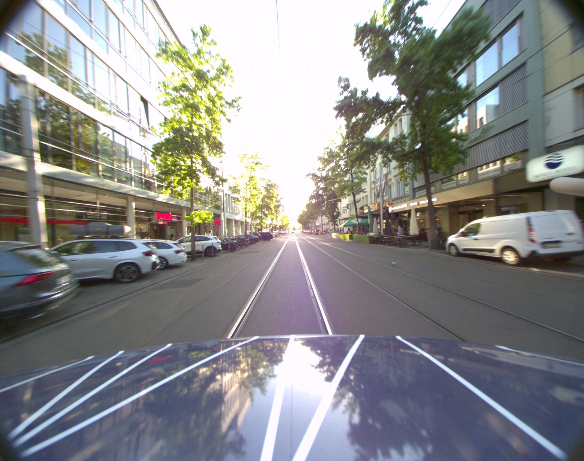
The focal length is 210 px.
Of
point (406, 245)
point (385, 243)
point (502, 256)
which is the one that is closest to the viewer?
point (502, 256)

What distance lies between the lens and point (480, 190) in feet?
36.8

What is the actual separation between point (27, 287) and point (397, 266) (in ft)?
33.4

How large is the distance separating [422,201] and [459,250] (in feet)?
26.4

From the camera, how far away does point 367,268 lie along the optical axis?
8.47m

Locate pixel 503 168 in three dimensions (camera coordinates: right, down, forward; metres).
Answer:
(12.69, -3.85, 12.35)

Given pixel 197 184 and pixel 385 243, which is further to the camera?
pixel 385 243

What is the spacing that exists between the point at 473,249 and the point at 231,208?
29974 millimetres

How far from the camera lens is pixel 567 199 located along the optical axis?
10.1 m

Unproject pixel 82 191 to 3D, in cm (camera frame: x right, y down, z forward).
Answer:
(-1078, -213, 1050)

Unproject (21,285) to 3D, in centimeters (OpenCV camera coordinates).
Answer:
(-470, 91, 354)

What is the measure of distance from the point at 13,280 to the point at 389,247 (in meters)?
18.3

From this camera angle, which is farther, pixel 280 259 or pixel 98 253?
pixel 280 259

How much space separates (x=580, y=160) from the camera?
24.0ft

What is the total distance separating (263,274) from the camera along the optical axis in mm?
8163

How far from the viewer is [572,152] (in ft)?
24.5

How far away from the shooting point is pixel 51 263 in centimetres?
448

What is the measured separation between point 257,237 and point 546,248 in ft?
87.9

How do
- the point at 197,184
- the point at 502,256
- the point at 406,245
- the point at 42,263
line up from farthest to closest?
the point at 406,245, the point at 197,184, the point at 502,256, the point at 42,263

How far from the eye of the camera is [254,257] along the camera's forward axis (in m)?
14.1

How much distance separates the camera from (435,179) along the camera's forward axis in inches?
718

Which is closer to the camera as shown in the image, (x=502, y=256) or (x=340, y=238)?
(x=502, y=256)

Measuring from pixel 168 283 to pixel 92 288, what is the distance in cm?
242
